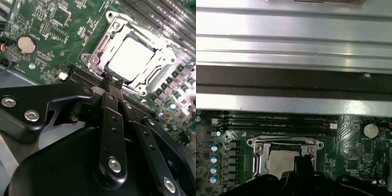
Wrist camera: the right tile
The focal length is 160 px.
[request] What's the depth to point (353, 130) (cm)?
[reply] Estimated at 21.9 cm.
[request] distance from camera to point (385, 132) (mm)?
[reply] It's 220 mm away.
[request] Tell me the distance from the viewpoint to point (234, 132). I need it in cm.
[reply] Somewhere near 21.4 cm.
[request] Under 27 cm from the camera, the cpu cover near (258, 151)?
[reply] Yes
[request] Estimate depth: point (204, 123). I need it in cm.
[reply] That's 21.3 cm.
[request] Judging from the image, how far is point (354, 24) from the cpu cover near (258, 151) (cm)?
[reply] Looks like 23.0 cm.
